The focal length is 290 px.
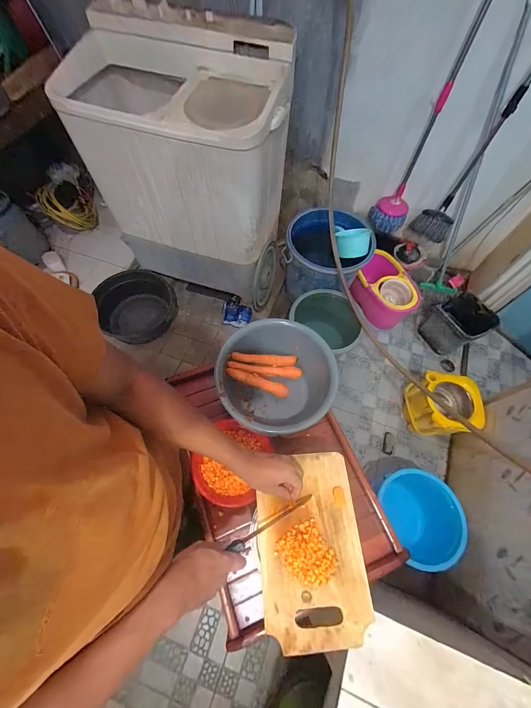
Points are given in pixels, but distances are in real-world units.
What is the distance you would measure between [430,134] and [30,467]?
1.839 metres

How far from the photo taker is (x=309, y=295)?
1.396 meters

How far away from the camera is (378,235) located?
168.3 cm

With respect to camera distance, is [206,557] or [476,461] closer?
[206,557]

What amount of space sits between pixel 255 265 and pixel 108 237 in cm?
101.0

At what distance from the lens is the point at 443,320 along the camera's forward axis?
58.85 inches

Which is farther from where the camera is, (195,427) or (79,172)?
(79,172)

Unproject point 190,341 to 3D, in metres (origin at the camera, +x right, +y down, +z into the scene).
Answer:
(-0.412, -0.071, 1.574)

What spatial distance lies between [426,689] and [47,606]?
0.685 meters

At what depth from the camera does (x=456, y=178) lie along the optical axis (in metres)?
1.406

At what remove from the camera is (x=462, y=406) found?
125.8 centimetres

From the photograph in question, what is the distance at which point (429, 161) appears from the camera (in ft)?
4.681

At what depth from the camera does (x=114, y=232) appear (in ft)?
5.583

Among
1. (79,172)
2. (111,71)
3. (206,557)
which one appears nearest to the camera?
(206,557)

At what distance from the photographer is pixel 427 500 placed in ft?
3.374

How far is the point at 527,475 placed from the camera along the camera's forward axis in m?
0.899

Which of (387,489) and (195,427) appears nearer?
(195,427)

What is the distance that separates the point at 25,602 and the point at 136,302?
153.1 cm

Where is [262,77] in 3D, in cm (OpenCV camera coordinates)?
(-0.9, -87.8, 91.8)

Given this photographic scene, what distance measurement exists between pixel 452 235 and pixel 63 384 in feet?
6.416

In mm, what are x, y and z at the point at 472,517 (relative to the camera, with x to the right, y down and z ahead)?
(764, 602, 1062)

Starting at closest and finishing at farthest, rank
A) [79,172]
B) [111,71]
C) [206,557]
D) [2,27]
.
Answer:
[206,557] → [111,71] → [2,27] → [79,172]

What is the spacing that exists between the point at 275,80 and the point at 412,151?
2.903 feet
